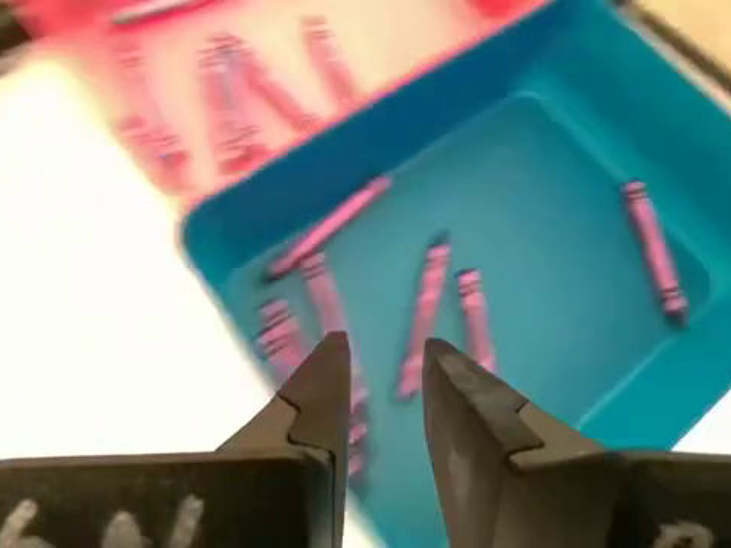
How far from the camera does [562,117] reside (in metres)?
0.302

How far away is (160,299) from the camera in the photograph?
0.795ft

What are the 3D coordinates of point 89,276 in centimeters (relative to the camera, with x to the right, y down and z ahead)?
(-14.0, 0.1, 24.1)

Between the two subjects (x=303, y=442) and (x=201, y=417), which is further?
(x=201, y=417)

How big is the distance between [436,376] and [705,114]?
9.75 inches

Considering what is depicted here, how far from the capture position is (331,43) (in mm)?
300

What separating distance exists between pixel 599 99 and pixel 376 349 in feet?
0.641

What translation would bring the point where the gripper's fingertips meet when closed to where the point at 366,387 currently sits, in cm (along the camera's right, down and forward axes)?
(-0.5, 3.5, 12.6)

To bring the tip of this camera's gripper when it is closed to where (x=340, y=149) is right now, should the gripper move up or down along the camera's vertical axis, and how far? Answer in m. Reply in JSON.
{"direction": "up", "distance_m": 0.075}

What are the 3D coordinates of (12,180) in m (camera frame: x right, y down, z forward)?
(-0.189, -0.050, 0.252)

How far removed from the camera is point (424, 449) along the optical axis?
0.756 ft

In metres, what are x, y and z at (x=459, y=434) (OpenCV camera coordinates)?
(0.015, 0.026, 0.082)

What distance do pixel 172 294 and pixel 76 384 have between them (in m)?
0.060

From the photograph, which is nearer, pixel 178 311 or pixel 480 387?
pixel 480 387

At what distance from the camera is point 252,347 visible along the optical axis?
0.749 ft

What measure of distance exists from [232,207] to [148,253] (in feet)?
0.250

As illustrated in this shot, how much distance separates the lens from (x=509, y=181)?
0.283 m

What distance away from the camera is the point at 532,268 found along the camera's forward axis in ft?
0.876

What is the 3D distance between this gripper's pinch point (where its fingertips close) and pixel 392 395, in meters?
0.133

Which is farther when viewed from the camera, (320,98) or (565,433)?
(320,98)

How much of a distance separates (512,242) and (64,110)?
26.1 centimetres

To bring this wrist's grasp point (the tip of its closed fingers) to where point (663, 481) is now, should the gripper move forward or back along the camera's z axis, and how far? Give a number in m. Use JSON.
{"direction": "back", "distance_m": 0.068}

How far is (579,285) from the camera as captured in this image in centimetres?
26.7

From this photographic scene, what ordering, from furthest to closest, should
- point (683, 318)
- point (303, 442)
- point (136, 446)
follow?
point (683, 318) > point (136, 446) > point (303, 442)

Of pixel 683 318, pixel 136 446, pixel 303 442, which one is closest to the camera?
pixel 303 442

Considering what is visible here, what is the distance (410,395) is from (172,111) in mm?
200

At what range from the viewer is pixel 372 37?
308 mm
